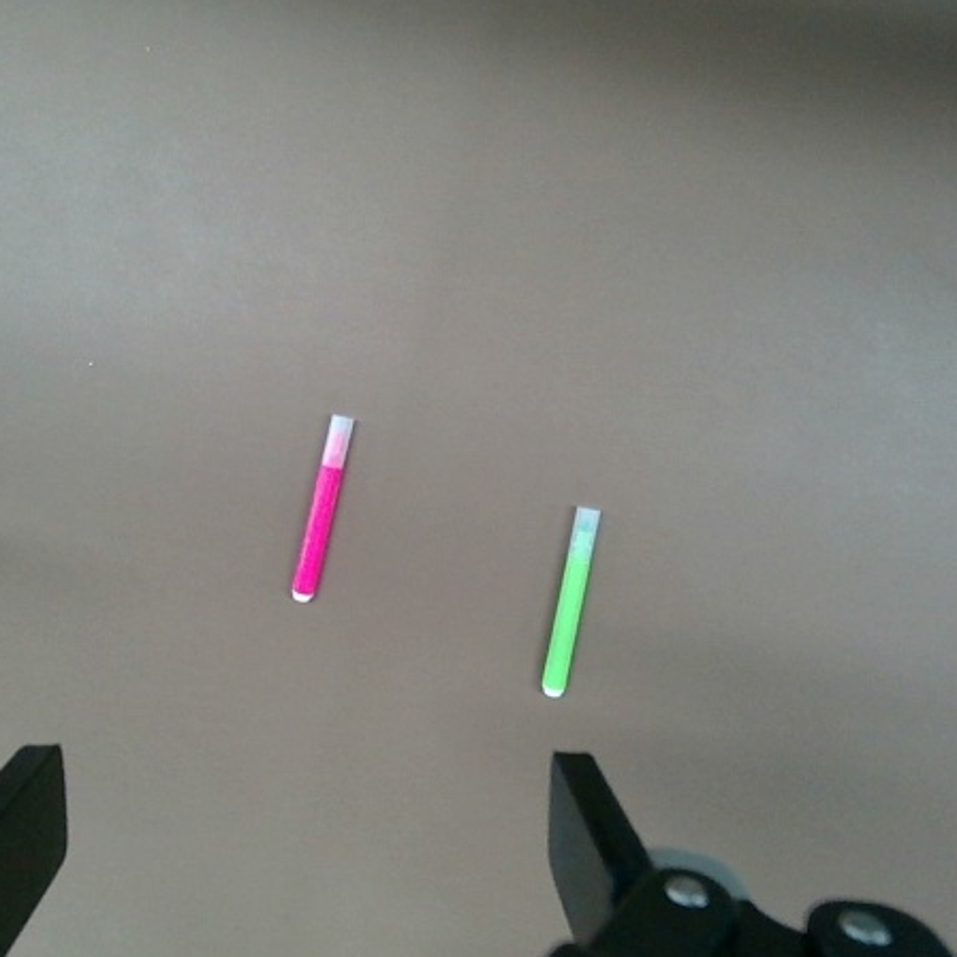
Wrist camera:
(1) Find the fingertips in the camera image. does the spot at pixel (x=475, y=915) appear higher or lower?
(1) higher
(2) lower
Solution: (2) lower
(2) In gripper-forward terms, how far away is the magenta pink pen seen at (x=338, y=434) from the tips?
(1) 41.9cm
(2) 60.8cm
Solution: (1) 41.9cm
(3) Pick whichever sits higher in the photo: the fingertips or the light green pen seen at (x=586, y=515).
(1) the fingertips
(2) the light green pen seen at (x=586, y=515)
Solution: (2) the light green pen seen at (x=586, y=515)
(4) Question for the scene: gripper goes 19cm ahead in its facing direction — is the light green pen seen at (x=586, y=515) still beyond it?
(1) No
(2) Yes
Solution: (2) Yes
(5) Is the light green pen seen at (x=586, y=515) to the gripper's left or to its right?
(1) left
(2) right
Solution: (2) right
